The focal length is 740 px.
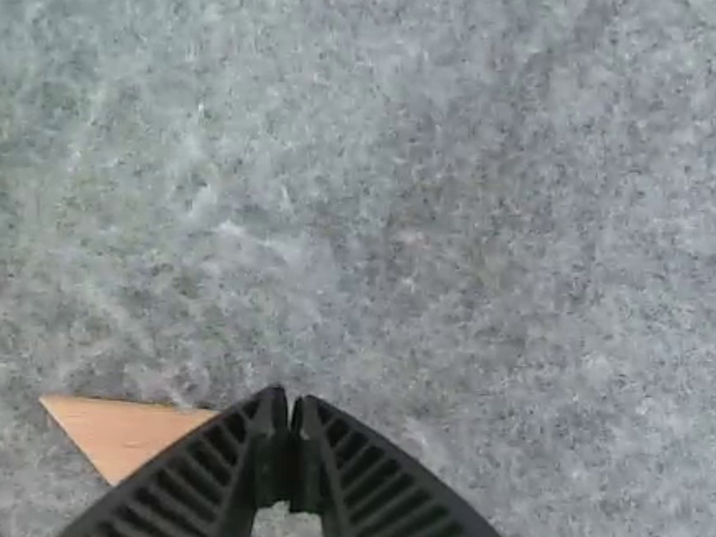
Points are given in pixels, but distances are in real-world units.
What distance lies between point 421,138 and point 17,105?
11.4 centimetres

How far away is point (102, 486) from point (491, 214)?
0.135m

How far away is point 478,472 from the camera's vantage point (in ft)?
0.700

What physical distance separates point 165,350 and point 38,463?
0.149 feet

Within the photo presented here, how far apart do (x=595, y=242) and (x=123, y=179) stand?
13.8cm

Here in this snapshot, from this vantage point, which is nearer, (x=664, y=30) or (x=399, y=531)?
(x=399, y=531)

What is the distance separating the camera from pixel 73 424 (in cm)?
20.0

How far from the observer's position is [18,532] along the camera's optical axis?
0.198m

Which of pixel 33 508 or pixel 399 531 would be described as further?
pixel 33 508

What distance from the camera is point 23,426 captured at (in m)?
0.200

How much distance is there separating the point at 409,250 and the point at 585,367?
0.063m

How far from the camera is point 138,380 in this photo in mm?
204

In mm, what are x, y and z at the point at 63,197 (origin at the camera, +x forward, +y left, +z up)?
(206, 82, 20)

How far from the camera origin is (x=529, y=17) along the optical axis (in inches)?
8.89

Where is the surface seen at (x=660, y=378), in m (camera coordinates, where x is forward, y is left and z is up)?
(0.223, -0.091, -0.033)

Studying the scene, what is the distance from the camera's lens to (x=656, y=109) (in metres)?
0.229

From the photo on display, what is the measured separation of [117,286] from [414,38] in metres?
0.112

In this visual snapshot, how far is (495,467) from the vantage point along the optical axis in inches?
8.43

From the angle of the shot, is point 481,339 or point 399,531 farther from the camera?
point 481,339

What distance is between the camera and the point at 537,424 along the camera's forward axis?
0.217 meters

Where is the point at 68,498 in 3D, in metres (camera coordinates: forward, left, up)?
(0.200, 0.079, -0.063)
